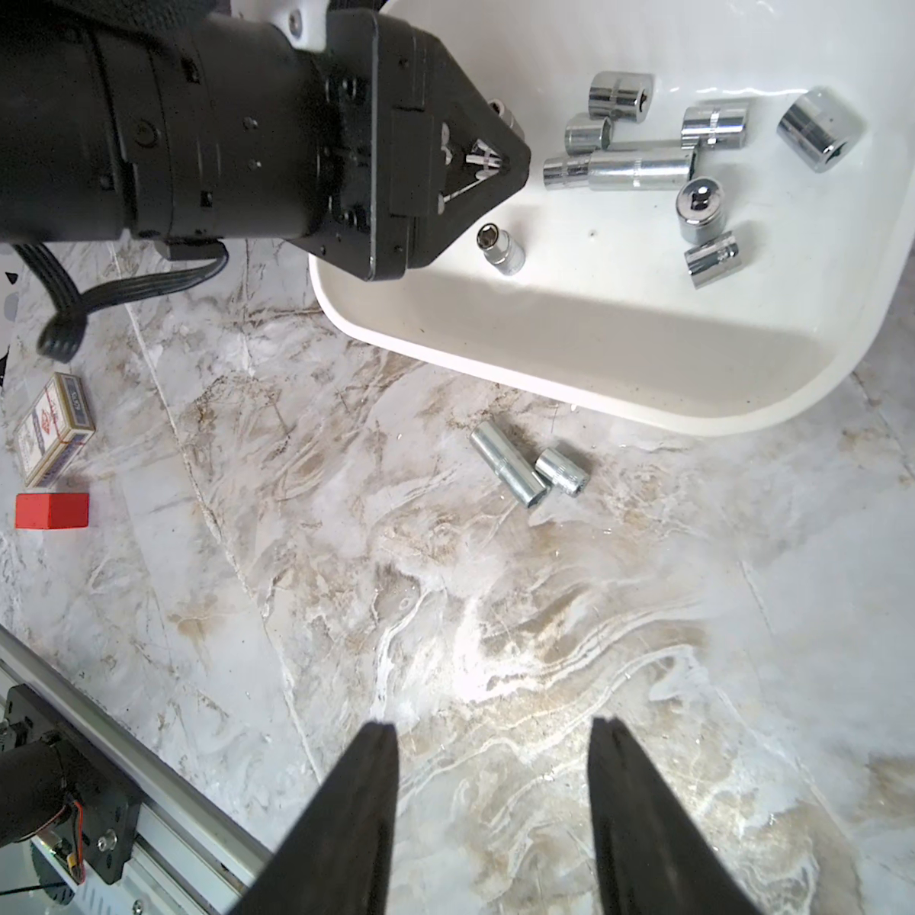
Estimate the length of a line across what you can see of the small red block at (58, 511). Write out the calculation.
Physical span ≈ 6.0 cm
Opposite edges: (16, 511), (88, 511)
Span in the image = 88 - 16 = 72 px
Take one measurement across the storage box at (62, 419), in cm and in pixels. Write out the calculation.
Physical span ≈ 9.5 cm
Opposite edges: (25, 478), (82, 388)
Span in the image = √((82 - 25)² + (478 - 388)²) = 107 px
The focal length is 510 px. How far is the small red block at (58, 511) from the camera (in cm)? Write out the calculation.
Depth = focal length · physical span / span in the image = 510 · 6.0 / 72 = 42.5 cm
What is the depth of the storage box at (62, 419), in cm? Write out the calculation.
Depth = focal length · physical span / span in the image = 510 · 9.5 / 107 = 45.3 cm
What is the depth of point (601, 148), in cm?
25.4
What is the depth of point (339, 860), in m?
0.064
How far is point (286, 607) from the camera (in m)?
0.342
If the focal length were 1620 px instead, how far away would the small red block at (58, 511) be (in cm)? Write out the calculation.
Depth = focal length · physical span / span in the image = 1620 · 6.0 / 72 = 135.0 cm
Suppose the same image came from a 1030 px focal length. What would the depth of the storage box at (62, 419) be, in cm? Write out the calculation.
Depth = focal length · physical span / span in the image = 1030 · 9.5 / 107 = 91.4 cm
